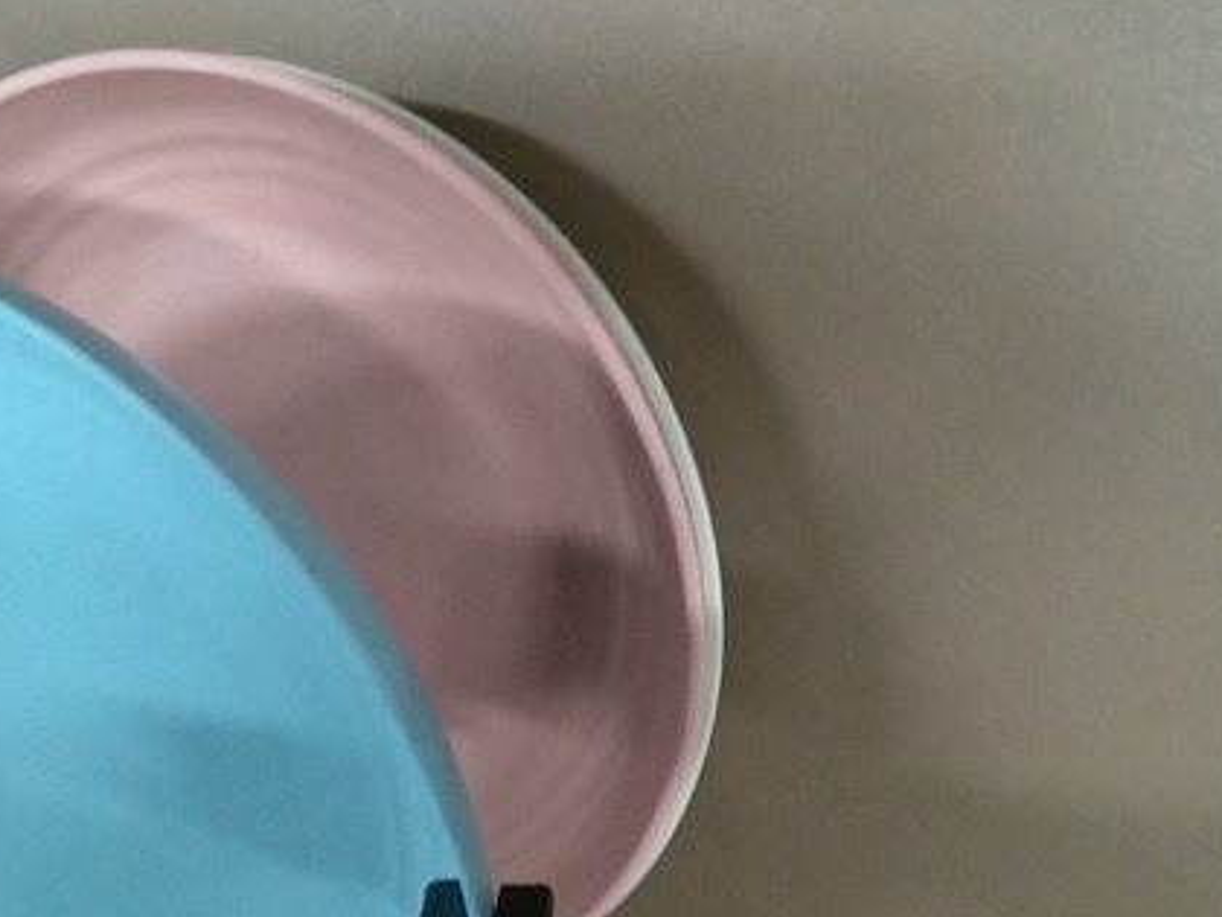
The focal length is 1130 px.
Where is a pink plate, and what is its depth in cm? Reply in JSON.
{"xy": [289, 245], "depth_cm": 21.0}
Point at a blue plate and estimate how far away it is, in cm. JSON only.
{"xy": [39, 758], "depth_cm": 19.5}
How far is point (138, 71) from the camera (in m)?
0.182
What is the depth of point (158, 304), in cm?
22.3
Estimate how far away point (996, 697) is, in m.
0.210
